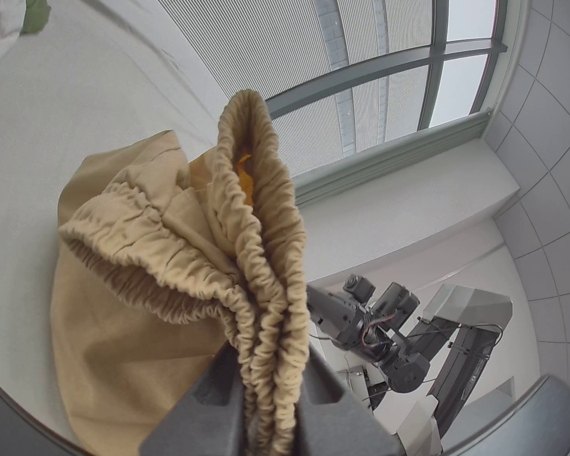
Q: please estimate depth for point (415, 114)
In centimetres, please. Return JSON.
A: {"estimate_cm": 153.0}
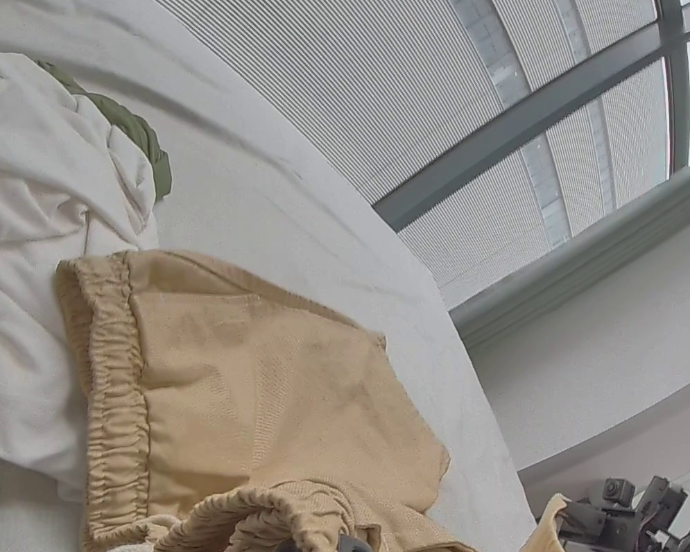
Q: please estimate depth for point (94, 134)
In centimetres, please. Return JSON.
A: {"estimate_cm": 21.7}
